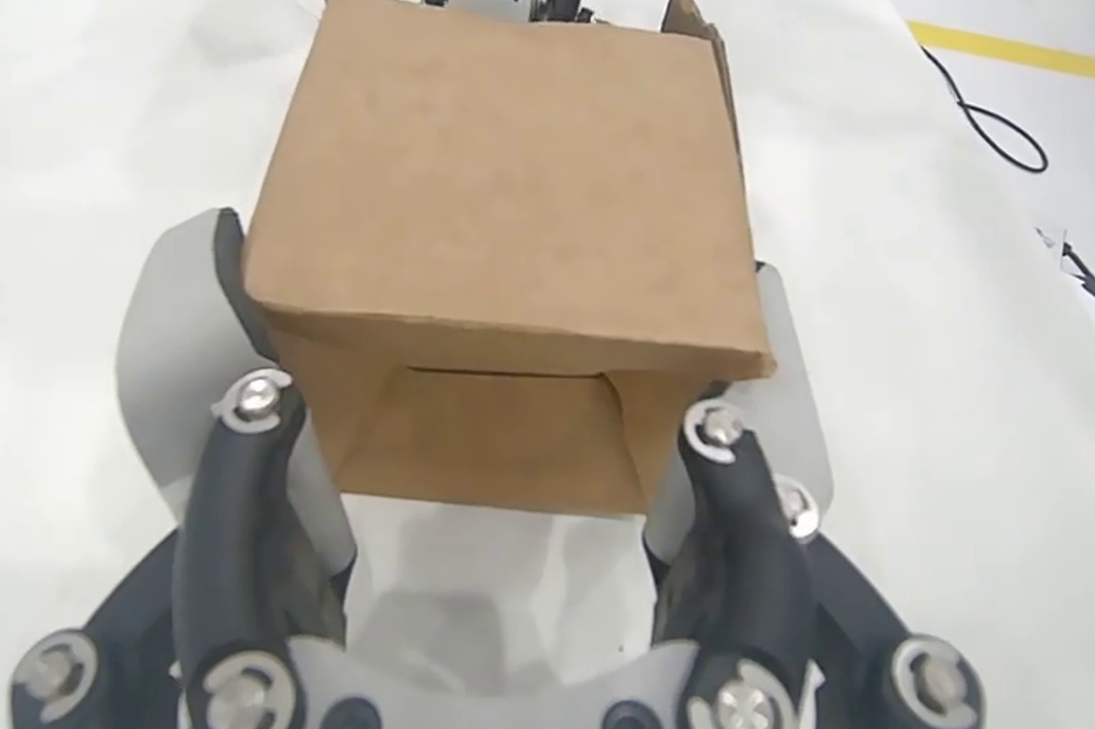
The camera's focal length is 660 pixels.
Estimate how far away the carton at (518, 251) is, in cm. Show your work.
Physical size ≈ 7.6 cm
Edges: (246, 246), (754, 257)
Size in the image = √((754 − 246)² + (257 − 246)²) = 508 px
Distance from the camera = focal length × physical size ÷ size in the image = 660 × 7.6 ÷ 508 = 9.9 cm
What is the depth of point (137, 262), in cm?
17.8
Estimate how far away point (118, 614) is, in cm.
7.9
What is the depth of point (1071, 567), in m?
0.174
